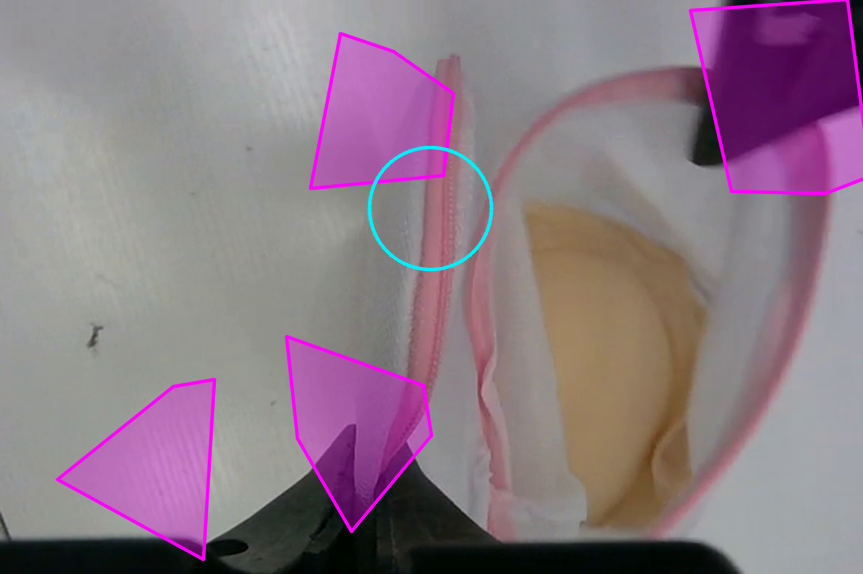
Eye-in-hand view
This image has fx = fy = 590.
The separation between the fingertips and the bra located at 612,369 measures 8.1 inches.
